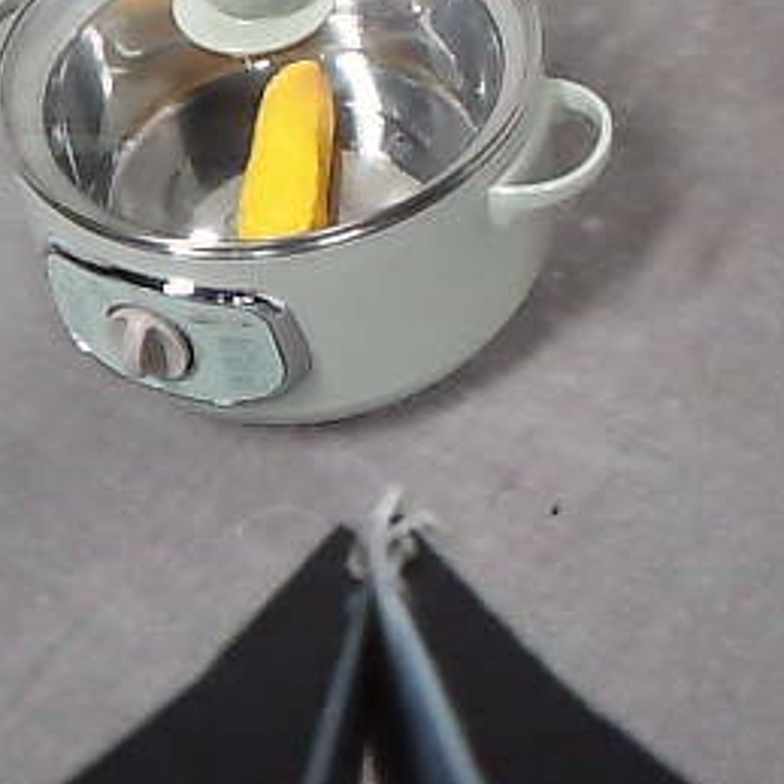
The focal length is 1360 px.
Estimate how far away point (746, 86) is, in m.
0.732
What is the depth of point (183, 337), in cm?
54.9
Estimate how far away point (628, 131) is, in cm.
72.0
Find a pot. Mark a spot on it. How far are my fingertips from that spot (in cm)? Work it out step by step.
Where the fingertips would meet: pixel (398, 620), depth ~ 12.3 cm
Pot: pixel (131, 56), depth ~ 64.8 cm
Ahead = object depth - fingertip depth = 64.8 - 12.3 = 52.5 cm
Right of the fingertips ~ -12.2 cm
Down from the fingertips ~ -14.2 cm
Total distance = sqrt(ahead**2 + right**2 + down**2) = sqrt(52.5**2 + (-12.2)**2 + (-14.2)**2) = 55.7 cm
